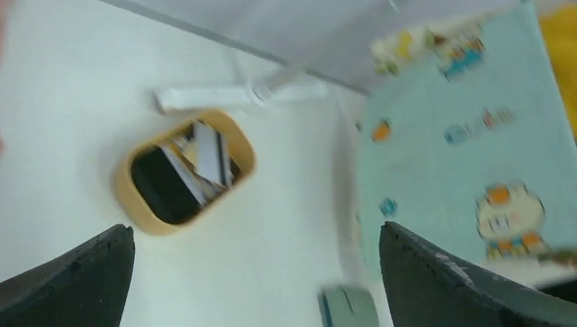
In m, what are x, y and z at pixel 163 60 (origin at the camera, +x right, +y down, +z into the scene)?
(-0.171, -0.140, 0.568)

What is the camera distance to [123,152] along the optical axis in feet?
1.533

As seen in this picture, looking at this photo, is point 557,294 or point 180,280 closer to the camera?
point 180,280

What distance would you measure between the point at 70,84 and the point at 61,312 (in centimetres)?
43.0

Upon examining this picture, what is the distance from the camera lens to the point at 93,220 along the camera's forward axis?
412 millimetres

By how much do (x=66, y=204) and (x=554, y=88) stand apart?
0.569 meters

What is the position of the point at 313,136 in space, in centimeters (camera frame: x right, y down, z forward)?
(4.2, -4.7, 75.2)

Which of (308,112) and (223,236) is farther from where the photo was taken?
(308,112)

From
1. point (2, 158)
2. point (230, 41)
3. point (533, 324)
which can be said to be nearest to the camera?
point (533, 324)

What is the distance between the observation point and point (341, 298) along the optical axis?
614mm

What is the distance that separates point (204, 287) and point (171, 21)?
15.29 inches

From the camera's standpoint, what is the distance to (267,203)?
0.602 m

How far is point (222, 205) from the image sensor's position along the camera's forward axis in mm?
542

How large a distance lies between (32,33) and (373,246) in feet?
1.570

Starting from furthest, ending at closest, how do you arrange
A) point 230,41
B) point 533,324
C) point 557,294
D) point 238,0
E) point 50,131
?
point 230,41, point 238,0, point 557,294, point 50,131, point 533,324

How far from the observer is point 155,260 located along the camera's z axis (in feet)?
1.461

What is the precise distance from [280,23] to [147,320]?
49.9 centimetres

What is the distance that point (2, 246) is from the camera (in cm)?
34.6

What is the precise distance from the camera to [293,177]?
0.667m

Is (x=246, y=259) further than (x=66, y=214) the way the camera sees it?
Yes

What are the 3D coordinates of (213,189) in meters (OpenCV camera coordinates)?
(-0.092, 0.032, 0.508)

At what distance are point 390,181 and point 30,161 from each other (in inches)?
17.66

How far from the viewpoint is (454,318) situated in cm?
9.1
